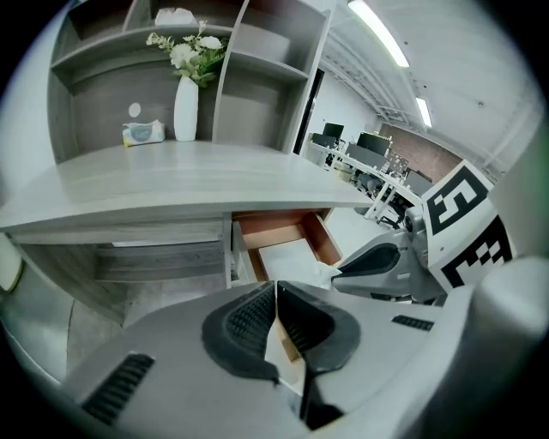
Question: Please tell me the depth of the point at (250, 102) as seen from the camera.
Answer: About 36.1 cm

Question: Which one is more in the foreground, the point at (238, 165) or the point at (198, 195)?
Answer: The point at (198, 195)

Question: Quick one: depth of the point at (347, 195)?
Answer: About 22.3 cm

